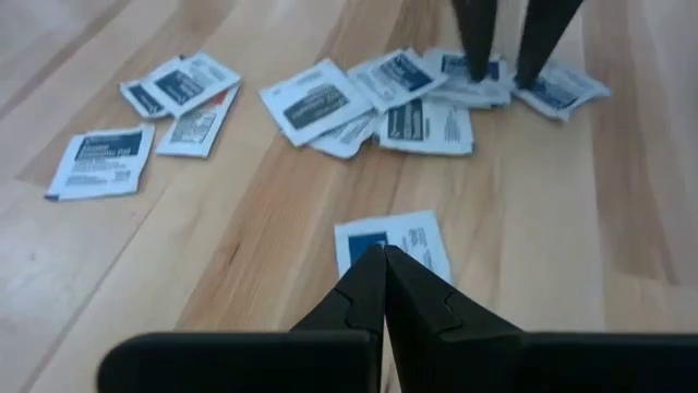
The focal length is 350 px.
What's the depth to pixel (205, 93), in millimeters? Its depth is about 227 millimeters.
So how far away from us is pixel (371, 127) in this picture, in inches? It's about 8.1 inches away.
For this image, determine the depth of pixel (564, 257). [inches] 6.4 inches, roughly.
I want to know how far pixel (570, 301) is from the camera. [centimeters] Depth: 15.0 centimeters.
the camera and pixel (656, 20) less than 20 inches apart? Yes.
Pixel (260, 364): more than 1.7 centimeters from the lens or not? Yes.
